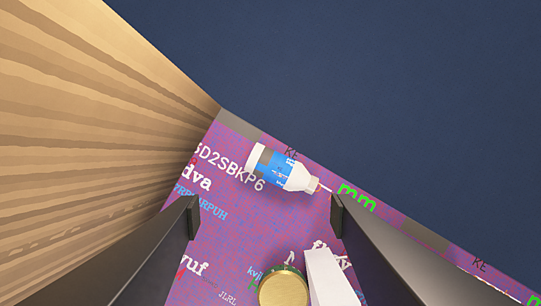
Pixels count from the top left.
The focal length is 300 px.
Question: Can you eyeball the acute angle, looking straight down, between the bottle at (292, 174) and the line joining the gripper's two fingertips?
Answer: 26 degrees.

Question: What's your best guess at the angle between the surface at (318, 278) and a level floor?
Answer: 90 degrees.

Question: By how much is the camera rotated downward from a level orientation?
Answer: 89 degrees.

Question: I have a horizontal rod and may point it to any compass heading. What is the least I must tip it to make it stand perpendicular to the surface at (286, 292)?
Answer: 90 degrees.

